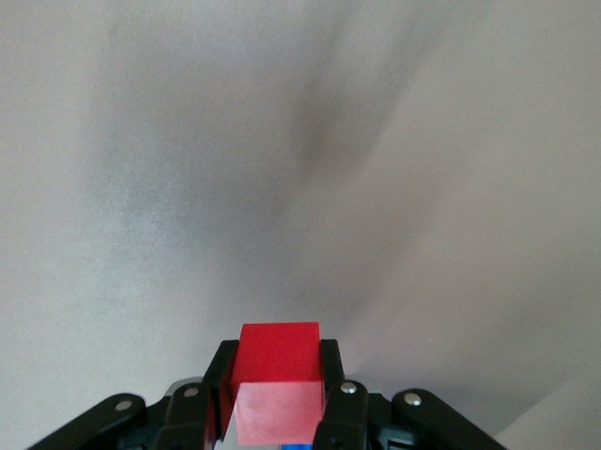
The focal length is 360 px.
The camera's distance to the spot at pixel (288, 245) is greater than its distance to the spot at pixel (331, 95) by 0.05 m.
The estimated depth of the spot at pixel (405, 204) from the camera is 0.26 m.
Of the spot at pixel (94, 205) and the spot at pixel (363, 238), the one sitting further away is the spot at pixel (363, 238).
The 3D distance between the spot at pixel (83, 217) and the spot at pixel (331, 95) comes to 0.17 m.
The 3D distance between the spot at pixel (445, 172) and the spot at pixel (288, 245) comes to 0.12 m.
